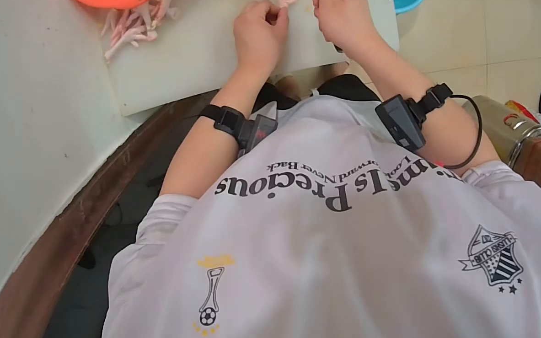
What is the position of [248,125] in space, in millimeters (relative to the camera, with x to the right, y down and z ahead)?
(-33, -62, 409)

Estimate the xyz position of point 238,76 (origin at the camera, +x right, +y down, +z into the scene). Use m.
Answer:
(-0.049, -0.134, 0.394)

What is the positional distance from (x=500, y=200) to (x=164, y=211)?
0.380m

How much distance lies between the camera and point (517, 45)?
1.144 metres

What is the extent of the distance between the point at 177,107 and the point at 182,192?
0.619 metres

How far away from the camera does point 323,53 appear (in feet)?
1.562

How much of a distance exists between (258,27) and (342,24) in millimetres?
135

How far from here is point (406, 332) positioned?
0.440ft

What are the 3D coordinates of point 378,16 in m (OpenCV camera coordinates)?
(0.193, -0.280, 0.434)

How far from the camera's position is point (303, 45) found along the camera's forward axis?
1.563 ft

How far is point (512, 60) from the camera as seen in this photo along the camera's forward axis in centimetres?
118.8

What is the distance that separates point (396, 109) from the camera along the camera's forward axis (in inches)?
11.54

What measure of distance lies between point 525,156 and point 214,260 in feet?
4.301

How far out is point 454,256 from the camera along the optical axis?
0.159 metres

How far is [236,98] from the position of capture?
39.6 cm

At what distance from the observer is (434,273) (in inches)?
6.11

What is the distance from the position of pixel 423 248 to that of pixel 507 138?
4.355 feet
